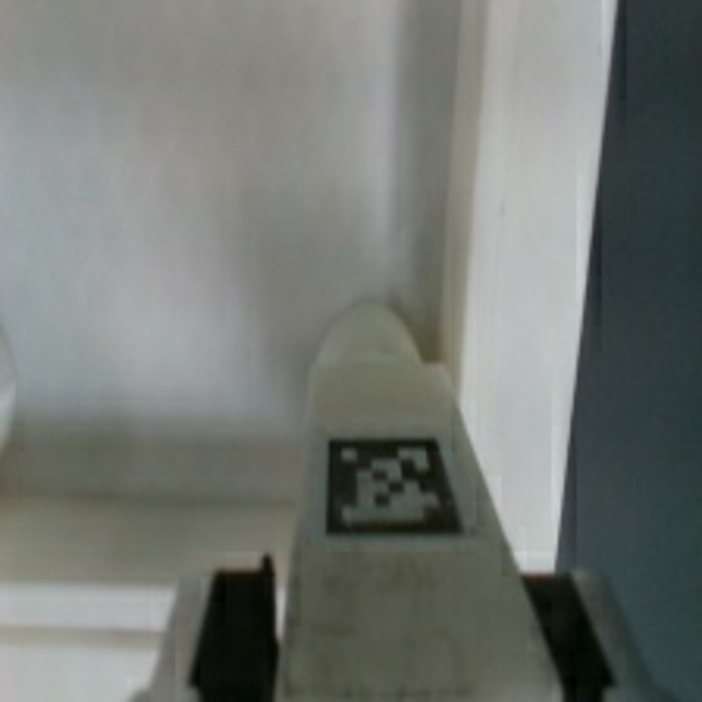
- deeper of the point at (327, 415) and the point at (89, 51): the point at (89, 51)
- camera range to the point at (36, 101): 4.9 inches
- the point at (233, 477) range from camera: 5.6 inches
- range to the point at (644, 139): 5.4 inches
- Euclidean distance the point at (393, 286) to the point at (36, 101): 3.7 inches
- the point at (393, 286) depth from viewpoint: 5.3 inches
